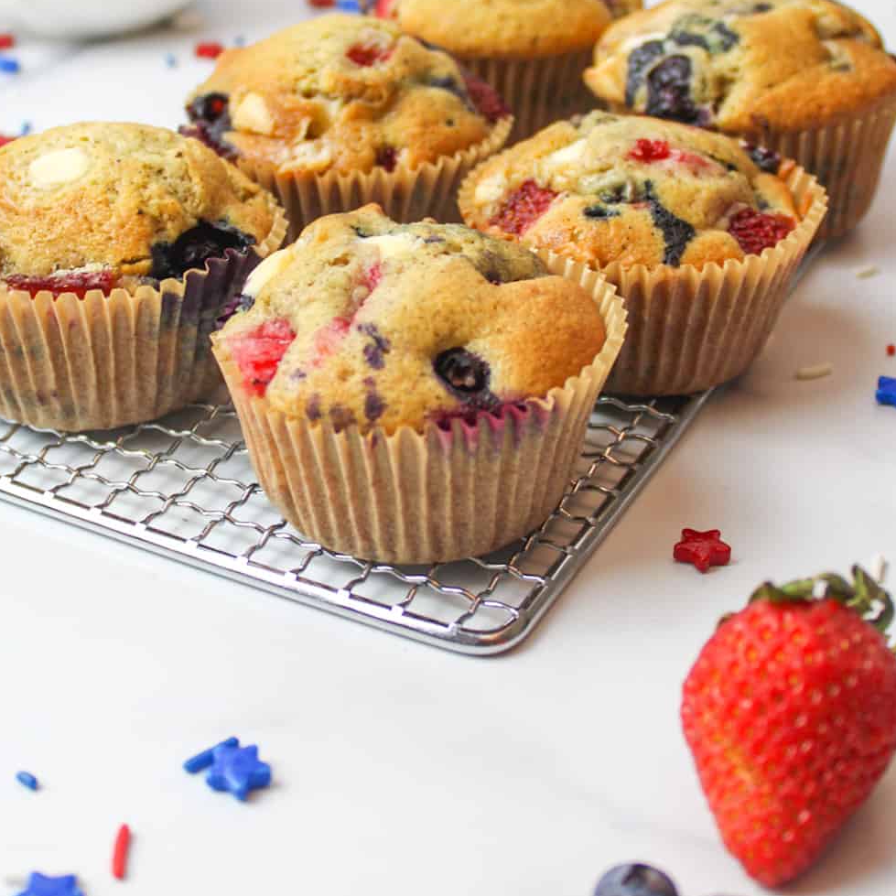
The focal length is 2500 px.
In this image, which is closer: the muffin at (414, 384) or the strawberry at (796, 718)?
strawberry
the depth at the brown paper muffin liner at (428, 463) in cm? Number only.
45.7
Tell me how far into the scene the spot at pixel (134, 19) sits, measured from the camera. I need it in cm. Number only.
73.2
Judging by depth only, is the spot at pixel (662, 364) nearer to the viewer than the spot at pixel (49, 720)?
no
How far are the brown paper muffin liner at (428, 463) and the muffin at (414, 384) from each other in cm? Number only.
1.6
